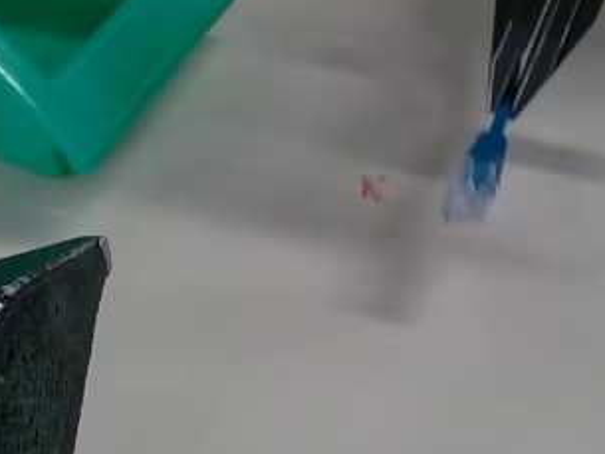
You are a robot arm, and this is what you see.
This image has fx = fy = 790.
Query: Does the surface at (x=42, y=189) or the surface at (x=397, y=42) sit farther from the camera? Tell me briefly.
Result: the surface at (x=397, y=42)
Query: Depth estimate for the surface at (x=155, y=175), please. (in meters) Tell me briefly.
Result: Roughly 0.263 m from the viewpoint.
Query: Is the surface at (x=332, y=254) nearer than 0.2 m to the camera or not? (yes/no)
Result: No
Query: Guess how far the surface at (x=564, y=38) is from the lens. (in meters) Answer in a sentence.
Result: The depth is 0.248 m.
Query: Is it more than 0.58 m from the camera to the surface at (x=377, y=137)? (yes/no)
Result: No
Query: Along the viewing direction, how far away is the surface at (x=449, y=127)? (in meters) Tell me briefly.
Result: 0.276 m.
Query: Now find how far the surface at (x=42, y=189) is from the surface at (x=397, y=42). (in meters) Tell me briefly.
Result: Best guess: 0.146 m.
